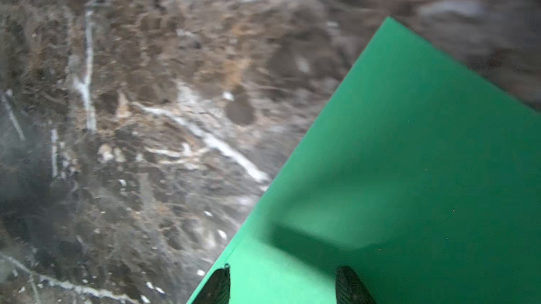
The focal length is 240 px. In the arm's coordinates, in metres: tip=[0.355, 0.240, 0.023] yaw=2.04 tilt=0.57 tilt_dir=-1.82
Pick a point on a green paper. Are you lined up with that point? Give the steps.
Green paper: pixel (432, 187)
Where the gripper would land: (291, 263)
Gap right in the picture ≈ 0.050 m
Gap up in the picture ≈ 0.039 m
Picture right, in the arm's axes = (cos(yaw), sin(yaw)) = (cos(2.04), sin(2.04)) = (-0.452, 0.892)
Picture up, in the arm's axes = (-sin(yaw), cos(yaw)) = (-0.892, -0.452)
Move = gap right × picture right + gap up × picture up = 0.050 × (-0.452, 0.892) + 0.039 × (-0.892, -0.452) = (-0.057, 0.027) m
New position = tip + move = (0.355, 0.240) + (-0.057, 0.027) = (0.298, 0.267) m
Length of the move = √((-0.057)² + 0.027²) = 0.063 m
Lined up (within 0.02 m)? 0.063 ≥ 0.02, so no
